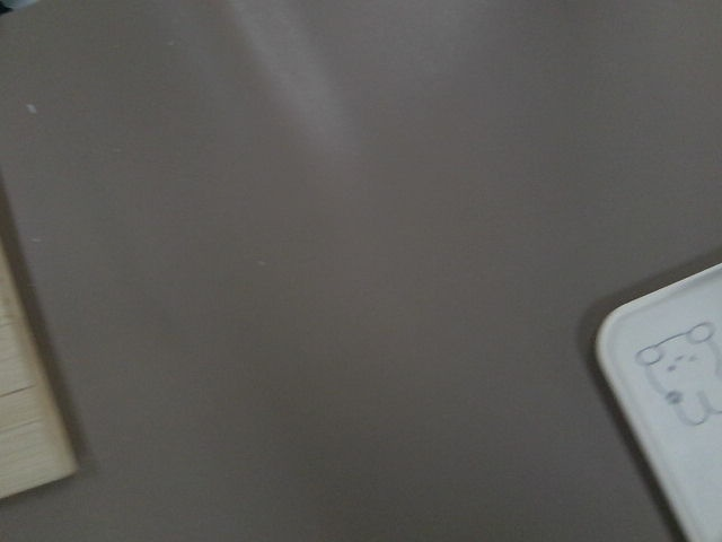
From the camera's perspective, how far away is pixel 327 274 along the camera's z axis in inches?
14.98

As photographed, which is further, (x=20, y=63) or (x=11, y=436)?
(x=20, y=63)

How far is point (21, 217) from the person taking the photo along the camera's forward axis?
381 mm

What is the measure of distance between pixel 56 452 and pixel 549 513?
1.135 ft

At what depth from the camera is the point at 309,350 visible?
37.8cm

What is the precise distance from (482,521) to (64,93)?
1.428 ft

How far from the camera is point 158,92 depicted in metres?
0.388

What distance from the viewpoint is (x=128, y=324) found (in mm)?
377

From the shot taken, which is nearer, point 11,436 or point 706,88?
point 11,436

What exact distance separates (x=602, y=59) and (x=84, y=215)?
1.298 feet

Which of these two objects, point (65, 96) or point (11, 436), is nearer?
point (11, 436)

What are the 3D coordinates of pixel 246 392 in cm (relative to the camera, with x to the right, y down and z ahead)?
(-8.2, 8.5, 37.6)

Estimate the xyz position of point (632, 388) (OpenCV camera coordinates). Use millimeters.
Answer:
(192, 81, 371)

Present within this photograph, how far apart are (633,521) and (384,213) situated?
0.280 meters

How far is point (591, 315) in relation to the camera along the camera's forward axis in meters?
0.375

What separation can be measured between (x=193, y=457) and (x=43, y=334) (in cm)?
14.0

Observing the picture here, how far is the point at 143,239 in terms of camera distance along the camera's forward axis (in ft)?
1.247

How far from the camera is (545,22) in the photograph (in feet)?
1.269

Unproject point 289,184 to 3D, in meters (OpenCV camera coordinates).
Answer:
(-0.053, -0.065, 0.384)

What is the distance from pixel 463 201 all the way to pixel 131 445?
29.6 cm

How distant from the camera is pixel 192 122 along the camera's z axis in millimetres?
387
